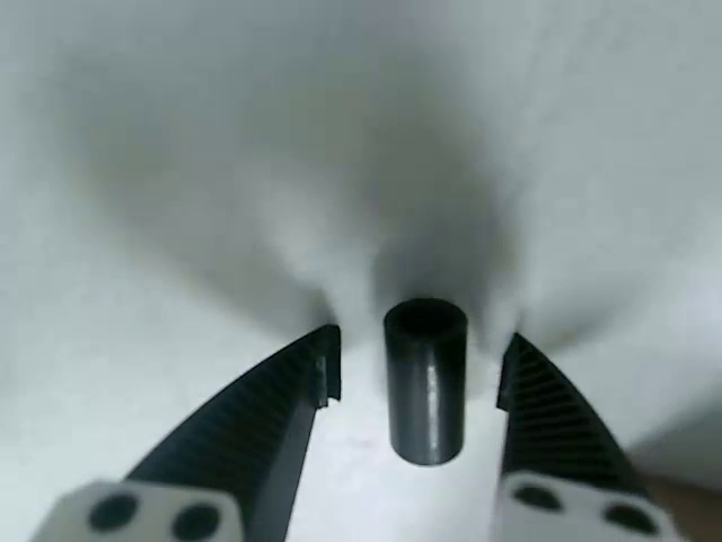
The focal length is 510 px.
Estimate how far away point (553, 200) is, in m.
0.104
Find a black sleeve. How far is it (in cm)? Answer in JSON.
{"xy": [428, 378], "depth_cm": 10.8}
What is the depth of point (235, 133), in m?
0.097
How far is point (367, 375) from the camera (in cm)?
12.6
